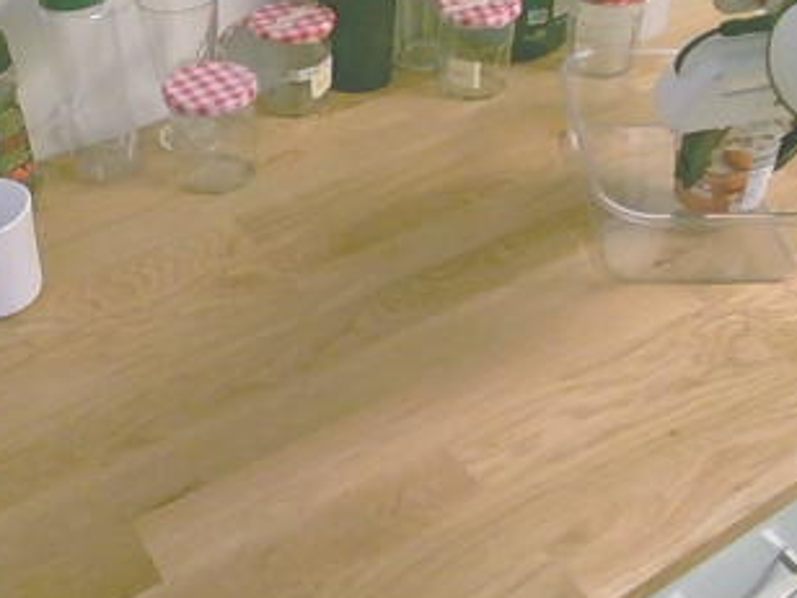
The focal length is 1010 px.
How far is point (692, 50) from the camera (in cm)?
65.6
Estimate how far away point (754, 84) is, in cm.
68.3
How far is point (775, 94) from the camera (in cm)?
69.6
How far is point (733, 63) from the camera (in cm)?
65.3
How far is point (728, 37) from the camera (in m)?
0.65
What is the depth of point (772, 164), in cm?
80.8
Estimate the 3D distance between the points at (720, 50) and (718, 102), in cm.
4.4
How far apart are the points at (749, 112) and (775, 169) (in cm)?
12.3
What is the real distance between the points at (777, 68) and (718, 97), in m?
0.14
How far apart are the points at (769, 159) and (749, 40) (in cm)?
18.6
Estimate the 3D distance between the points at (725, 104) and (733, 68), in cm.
4.2
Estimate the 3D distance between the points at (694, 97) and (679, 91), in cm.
1.1
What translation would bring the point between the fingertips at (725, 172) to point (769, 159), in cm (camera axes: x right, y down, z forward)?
3.2, -1.0, -0.7
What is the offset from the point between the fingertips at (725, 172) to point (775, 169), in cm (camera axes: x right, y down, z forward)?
3.5, -0.1, -1.0
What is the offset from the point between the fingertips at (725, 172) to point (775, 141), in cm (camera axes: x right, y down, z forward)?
3.1, -2.3, -1.8
